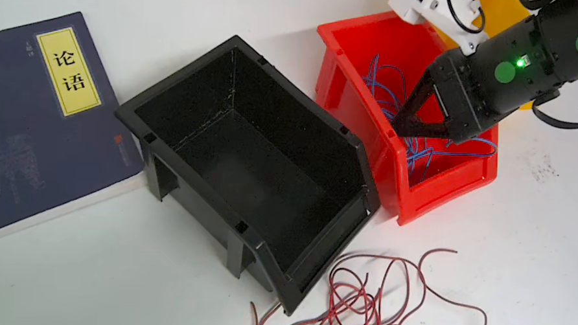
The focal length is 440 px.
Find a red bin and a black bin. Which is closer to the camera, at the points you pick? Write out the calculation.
Red bin: pixel (383, 50), depth ≈ 45.8 cm
Black bin: pixel (245, 149), depth ≈ 40.4 cm
Comparison: 40.4 < 45.8
Closer: black bin
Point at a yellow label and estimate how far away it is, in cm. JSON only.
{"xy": [59, 46], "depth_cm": 40.1}
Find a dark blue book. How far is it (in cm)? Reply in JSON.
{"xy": [38, 149], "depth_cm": 35.0}
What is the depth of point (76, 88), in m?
0.39
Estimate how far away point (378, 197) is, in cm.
37.1
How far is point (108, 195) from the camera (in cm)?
35.2
